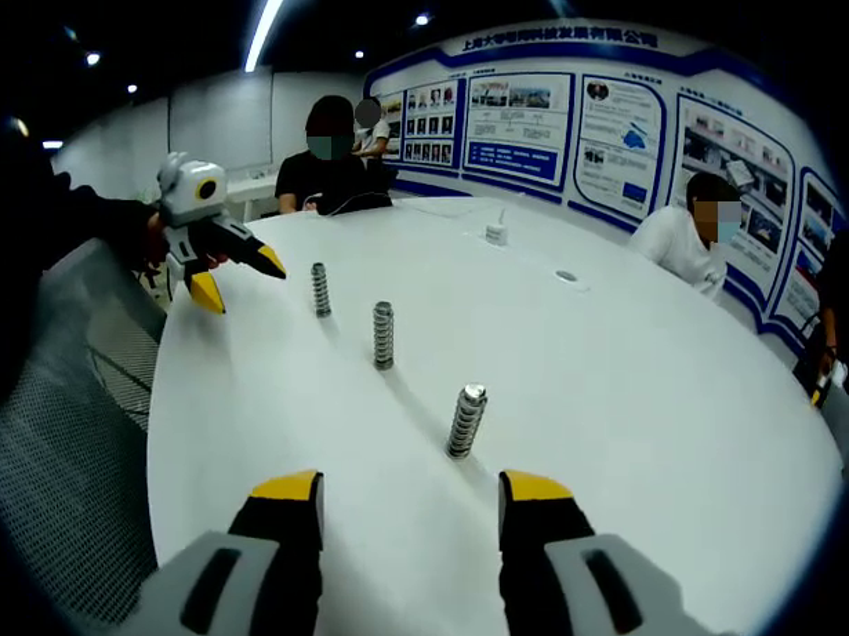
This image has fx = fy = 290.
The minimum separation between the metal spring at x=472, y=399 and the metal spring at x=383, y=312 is 3.4 inches.
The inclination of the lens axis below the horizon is 32°.
